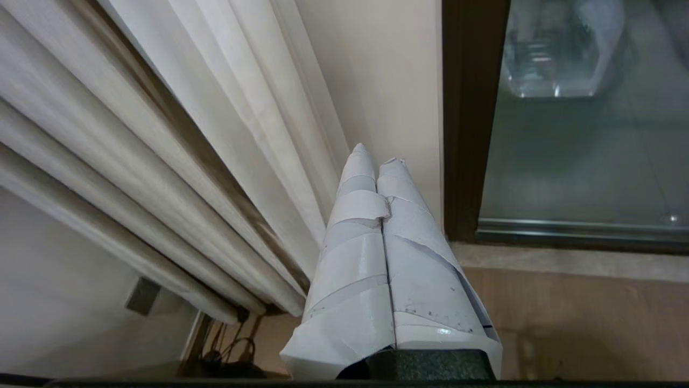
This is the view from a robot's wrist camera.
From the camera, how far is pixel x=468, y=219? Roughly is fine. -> approximately 115cm
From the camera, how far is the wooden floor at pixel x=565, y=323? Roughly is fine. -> approximately 107cm
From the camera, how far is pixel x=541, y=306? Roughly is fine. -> approximately 111cm
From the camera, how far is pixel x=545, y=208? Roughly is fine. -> approximately 109cm
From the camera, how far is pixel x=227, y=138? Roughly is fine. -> approximately 49cm
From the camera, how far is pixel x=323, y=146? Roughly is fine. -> approximately 58cm
